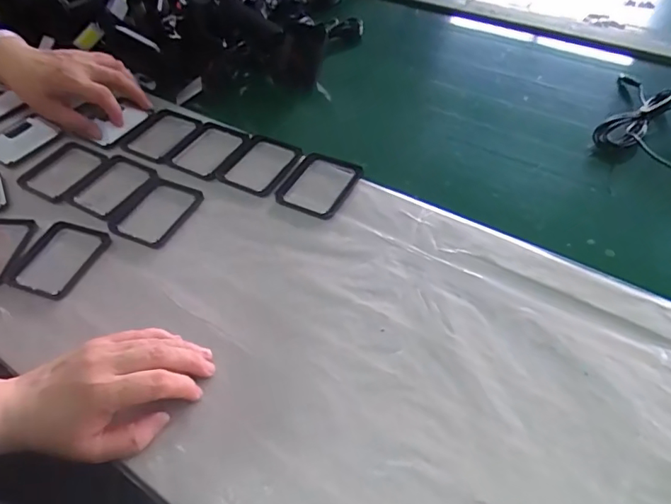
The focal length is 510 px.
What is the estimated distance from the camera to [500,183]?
54.3 centimetres

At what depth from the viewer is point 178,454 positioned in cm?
36.1

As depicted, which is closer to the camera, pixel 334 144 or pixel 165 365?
pixel 165 365

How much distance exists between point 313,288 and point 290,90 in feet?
1.166

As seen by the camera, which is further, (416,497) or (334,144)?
(334,144)

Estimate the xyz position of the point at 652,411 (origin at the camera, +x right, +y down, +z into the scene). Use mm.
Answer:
(226, 114, 365)

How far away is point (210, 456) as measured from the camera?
35.9 cm

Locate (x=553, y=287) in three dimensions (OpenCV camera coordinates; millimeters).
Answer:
(190, 31, 445)

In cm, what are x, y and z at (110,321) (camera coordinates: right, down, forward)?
(-19.1, 5.9, 43.4)

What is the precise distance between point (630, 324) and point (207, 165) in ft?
1.445

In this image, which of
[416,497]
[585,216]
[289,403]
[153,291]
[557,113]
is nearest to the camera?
[416,497]

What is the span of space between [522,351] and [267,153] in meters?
0.335

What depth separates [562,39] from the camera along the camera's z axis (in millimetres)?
792

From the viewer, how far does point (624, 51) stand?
760 mm

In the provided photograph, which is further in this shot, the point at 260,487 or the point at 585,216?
the point at 585,216

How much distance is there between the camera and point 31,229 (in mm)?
517

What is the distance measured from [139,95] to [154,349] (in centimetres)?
36.1

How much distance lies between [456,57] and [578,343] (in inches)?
19.70

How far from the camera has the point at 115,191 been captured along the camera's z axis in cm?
55.2

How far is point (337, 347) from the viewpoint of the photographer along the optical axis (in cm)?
41.0

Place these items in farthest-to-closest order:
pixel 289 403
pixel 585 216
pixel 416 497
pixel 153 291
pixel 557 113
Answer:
pixel 557 113, pixel 585 216, pixel 153 291, pixel 289 403, pixel 416 497

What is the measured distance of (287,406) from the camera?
37.8cm

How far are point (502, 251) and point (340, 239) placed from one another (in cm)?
15.0
